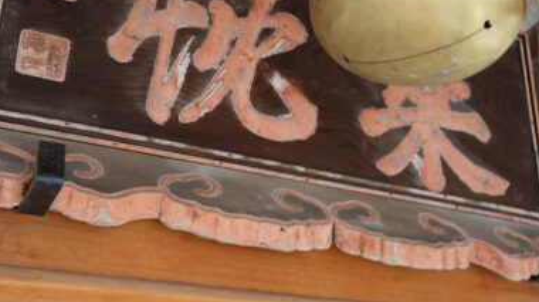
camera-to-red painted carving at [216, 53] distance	1.38 m
